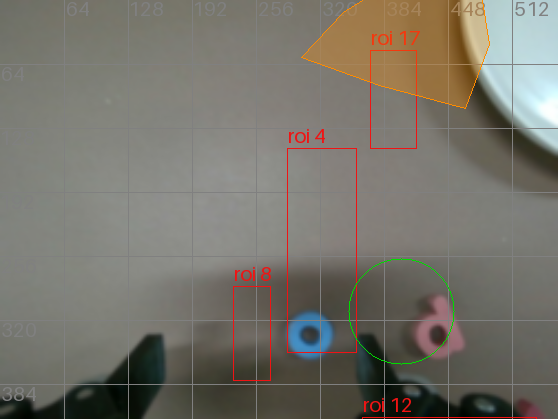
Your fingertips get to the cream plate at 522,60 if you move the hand 16 cm right, 15 cm up and 6 cm forward.
